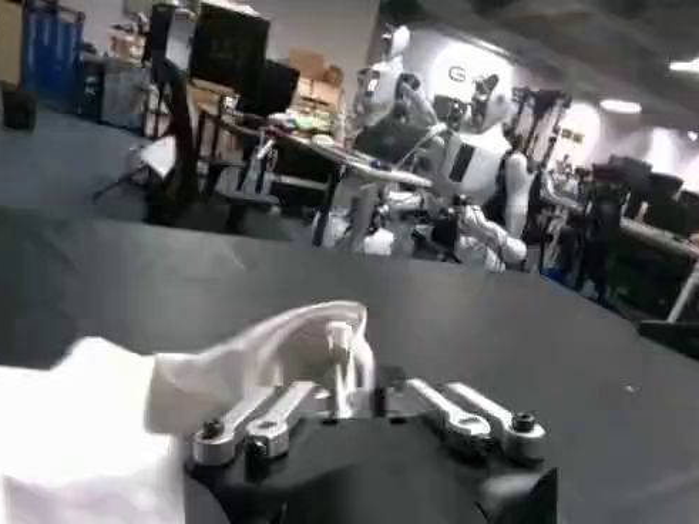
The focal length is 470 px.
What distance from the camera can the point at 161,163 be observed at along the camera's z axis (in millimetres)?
3174

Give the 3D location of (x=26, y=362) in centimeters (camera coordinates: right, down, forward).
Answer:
(-20.0, 6.2, 28.1)

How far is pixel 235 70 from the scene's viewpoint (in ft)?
7.141

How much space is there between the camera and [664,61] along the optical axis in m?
6.177

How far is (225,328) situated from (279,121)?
79.60 inches

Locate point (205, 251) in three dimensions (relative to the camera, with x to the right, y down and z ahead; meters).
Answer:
(-0.162, -0.012, 0.523)

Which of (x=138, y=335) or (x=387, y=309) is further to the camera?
(x=387, y=309)

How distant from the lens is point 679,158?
6.118 metres

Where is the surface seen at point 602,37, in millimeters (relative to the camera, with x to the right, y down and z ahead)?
(3364, -2980, 6344)

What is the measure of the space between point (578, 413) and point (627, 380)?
138 millimetres

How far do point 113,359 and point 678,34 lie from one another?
7.759m

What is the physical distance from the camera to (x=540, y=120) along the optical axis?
252.1cm

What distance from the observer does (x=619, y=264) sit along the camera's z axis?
10.788ft

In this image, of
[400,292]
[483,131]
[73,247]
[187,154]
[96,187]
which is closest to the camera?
[73,247]

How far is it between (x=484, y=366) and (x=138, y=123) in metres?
6.037

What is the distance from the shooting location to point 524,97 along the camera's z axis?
2552mm

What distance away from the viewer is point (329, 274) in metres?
0.565

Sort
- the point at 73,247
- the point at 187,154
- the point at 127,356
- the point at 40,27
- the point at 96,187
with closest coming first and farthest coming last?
the point at 127,356 → the point at 73,247 → the point at 187,154 → the point at 96,187 → the point at 40,27

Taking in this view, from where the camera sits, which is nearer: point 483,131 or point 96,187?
point 483,131

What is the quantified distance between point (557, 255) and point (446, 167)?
190.9 centimetres

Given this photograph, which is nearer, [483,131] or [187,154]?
[187,154]

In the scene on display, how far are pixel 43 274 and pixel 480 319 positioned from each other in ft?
1.487

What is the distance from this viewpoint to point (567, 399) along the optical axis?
0.440 metres
